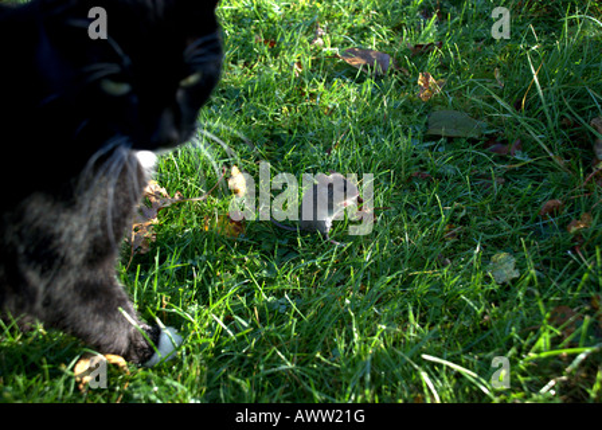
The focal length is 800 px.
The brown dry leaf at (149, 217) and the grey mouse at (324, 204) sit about 7 inches from each other.
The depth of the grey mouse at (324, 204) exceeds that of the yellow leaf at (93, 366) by 5 inches.
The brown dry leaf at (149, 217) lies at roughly 32 inches from the camera.
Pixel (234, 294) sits 30 inches from the camera.
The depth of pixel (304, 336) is 28 inches.
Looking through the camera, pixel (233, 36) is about 40 inches away.
